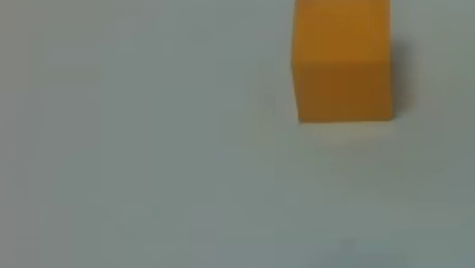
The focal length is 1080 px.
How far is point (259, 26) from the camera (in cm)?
46.3
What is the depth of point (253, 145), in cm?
42.3
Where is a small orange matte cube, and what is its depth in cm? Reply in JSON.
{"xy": [342, 49], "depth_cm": 40.6}
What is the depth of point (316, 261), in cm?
38.7
